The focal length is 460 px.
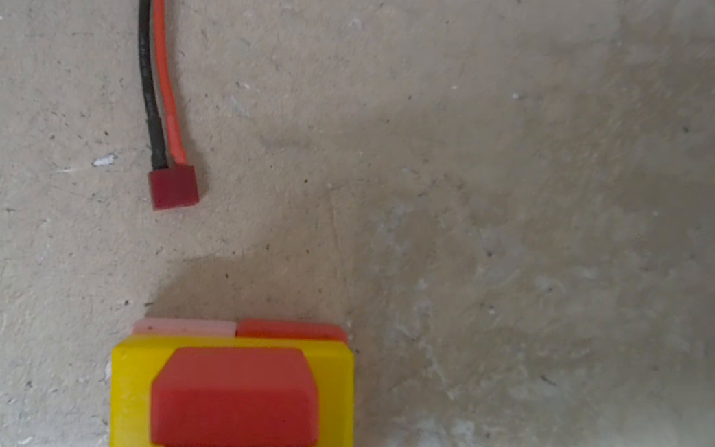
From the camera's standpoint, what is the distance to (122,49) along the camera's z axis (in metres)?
0.131

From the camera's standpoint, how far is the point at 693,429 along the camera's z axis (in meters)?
0.162

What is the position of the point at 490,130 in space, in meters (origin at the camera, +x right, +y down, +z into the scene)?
(0.037, -0.026, 0.154)

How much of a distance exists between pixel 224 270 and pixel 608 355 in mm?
114

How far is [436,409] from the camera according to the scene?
147mm

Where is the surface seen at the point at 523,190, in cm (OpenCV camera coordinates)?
(4.6, -0.9, 15.5)

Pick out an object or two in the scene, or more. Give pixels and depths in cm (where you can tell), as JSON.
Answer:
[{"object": "red block", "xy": [235, 395]}, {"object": "tower", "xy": [334, 395], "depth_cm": 11.3}, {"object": "yellow block", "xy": [131, 402], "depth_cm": 10.1}]

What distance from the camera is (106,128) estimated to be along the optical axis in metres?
0.129

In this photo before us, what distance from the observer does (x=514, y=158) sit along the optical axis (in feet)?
0.509

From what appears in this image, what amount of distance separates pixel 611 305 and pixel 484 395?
44 millimetres

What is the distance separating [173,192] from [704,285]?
156 millimetres

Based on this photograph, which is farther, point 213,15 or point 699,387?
point 699,387

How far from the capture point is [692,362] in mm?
163

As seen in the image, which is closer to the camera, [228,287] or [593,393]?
[228,287]

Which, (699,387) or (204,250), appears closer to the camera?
(204,250)

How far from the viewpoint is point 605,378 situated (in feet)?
0.517

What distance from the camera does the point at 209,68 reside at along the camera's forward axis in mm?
137

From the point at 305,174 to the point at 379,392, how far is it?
64mm
